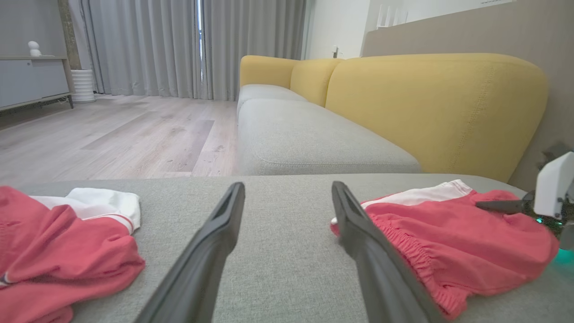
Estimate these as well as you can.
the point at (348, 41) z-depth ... 1911 millimeters
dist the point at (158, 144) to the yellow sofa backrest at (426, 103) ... 1577 millimeters
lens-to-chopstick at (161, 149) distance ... not in view
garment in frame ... yes
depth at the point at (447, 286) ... 180 millimeters
